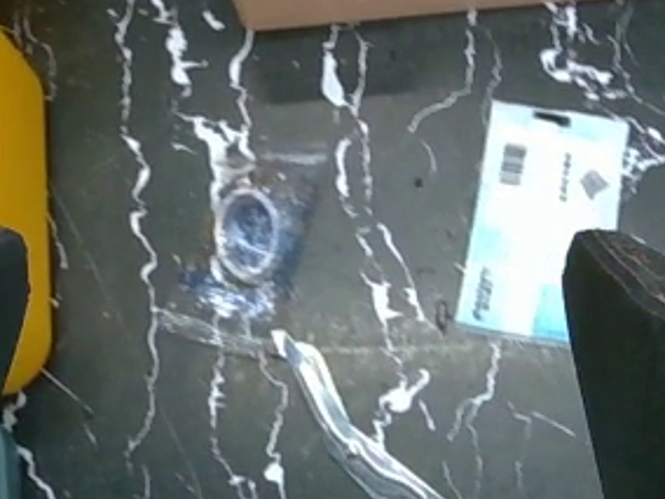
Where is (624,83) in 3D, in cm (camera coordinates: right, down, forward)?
(12.9, -7.3, 39.9)

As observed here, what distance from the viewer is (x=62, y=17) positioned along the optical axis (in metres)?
0.43

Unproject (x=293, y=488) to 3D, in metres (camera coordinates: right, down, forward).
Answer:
(-0.015, 0.092, 0.370)

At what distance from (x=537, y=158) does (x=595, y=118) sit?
0.106 ft

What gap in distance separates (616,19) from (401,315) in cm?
16.6

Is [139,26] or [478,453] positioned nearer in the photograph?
[478,453]

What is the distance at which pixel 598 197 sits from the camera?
38.5 cm

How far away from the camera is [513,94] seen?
40.2cm

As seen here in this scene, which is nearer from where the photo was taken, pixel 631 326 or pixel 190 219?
pixel 631 326

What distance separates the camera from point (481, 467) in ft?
1.20

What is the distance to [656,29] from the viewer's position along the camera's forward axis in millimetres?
404

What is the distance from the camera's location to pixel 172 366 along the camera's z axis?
38.4cm

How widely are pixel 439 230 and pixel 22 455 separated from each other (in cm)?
19.2

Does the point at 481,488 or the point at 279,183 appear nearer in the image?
the point at 481,488

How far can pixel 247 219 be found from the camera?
39.5 centimetres

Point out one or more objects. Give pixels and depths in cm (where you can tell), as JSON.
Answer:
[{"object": "small clear pouch", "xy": [256, 228]}, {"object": "flat blue-and-white packet", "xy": [542, 219], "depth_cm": 38.4}]

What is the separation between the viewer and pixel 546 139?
39.3 cm

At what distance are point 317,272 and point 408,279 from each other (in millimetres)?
38
